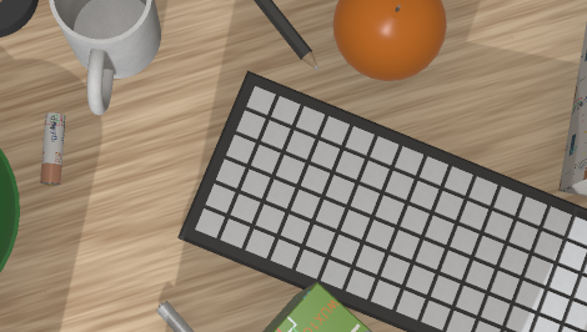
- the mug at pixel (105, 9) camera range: 34 inches
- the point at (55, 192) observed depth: 33 inches
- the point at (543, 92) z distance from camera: 34 inches
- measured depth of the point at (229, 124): 33 inches
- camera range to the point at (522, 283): 33 inches
